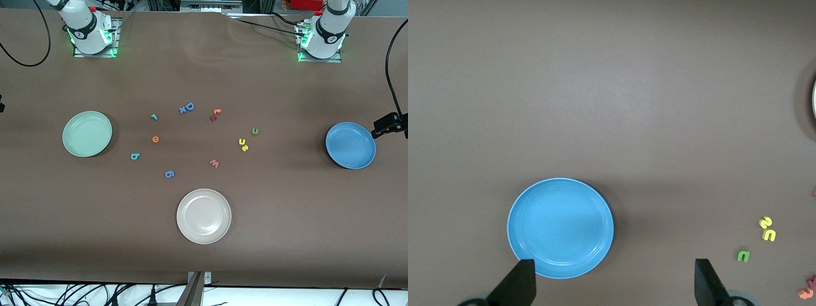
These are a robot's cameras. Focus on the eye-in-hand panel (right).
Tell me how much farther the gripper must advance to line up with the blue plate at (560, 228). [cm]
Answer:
36 centimeters
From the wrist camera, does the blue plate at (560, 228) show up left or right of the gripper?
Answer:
left
